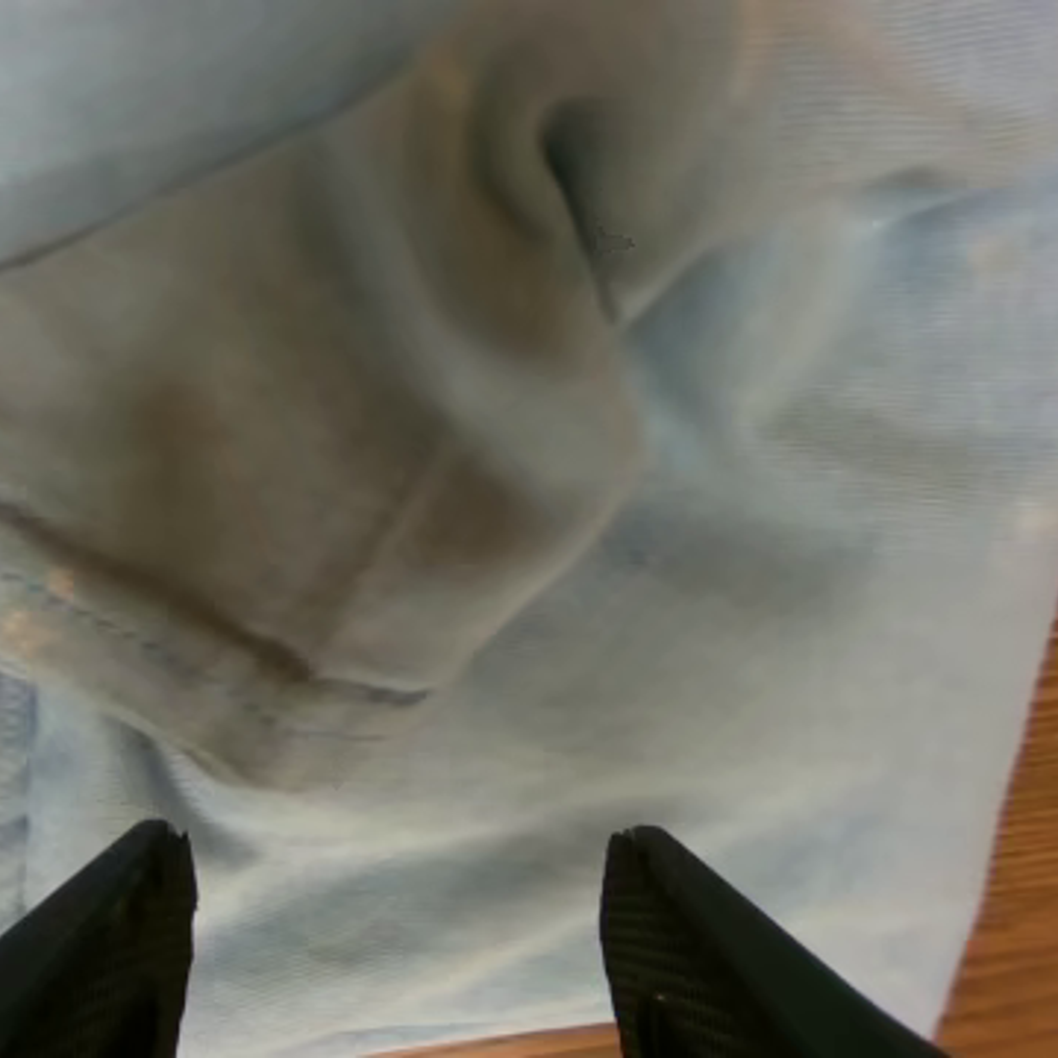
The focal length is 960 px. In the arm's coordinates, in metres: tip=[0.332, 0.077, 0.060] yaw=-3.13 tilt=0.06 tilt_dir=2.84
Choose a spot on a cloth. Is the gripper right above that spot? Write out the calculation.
Cloth: pixel (439, 512)
Spot straight below the gripper: (375, 581)
Gap right in the image ≈ 0.010 m
Gap up in the image ≈ 0.011 m
Image right, in the arm's axes = (cos(yaw), sin(yaw)) = (cos(-3.13), sin(-3.13)) = (-1.000, -0.012)
Image up, in the arm's axes = (-sin(yaw), cos(yaw)) = (0.012, -1.000)
Move = gap right × image right + gap up × image up = 0.010 × (-1.000, -0.012) + 0.011 × (0.012, -1.000) = (-0.010, -0.011) m
Goal = tip + move = (0.332, 0.077) + (-0.010, -0.011) = (0.322, 0.066) m
Length of the move = √((-0.010)² + (-0.011)²) = 0.015 m
Lined up (within 0.02 m)? 0.015 < 0.02, so yes
